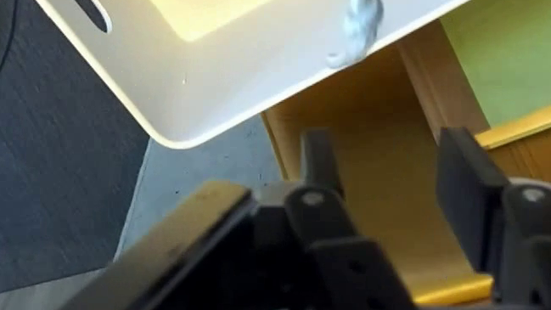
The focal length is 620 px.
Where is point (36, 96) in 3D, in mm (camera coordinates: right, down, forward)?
(-535, -133, 1401)

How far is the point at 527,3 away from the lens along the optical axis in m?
0.471

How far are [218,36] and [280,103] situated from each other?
86 millimetres

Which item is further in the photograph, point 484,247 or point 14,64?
point 14,64

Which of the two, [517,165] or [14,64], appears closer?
[517,165]

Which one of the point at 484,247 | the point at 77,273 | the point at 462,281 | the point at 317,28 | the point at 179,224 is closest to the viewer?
the point at 179,224

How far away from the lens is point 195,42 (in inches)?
23.08

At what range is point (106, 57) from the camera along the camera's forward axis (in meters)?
0.435

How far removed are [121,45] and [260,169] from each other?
0.363 m

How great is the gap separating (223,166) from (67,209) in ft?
2.881

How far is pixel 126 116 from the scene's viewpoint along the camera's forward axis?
142.6 cm

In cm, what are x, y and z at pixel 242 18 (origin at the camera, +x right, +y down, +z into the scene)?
(-3.1, -12.8, 57.2)

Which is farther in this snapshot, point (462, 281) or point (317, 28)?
point (317, 28)

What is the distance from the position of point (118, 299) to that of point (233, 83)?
41.3 cm

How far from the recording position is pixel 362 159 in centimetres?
51.3

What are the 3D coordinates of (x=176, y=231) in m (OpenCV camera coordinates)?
(-0.019, 0.014, 0.118)

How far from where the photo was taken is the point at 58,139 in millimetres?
1465

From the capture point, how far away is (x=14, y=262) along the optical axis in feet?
5.568

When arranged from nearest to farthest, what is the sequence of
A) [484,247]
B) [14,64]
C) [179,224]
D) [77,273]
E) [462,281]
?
[179,224] → [484,247] → [462,281] → [14,64] → [77,273]

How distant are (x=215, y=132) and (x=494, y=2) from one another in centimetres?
24.3

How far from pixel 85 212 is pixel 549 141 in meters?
1.344

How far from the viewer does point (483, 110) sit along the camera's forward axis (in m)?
0.460

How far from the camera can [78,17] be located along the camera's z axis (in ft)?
1.374
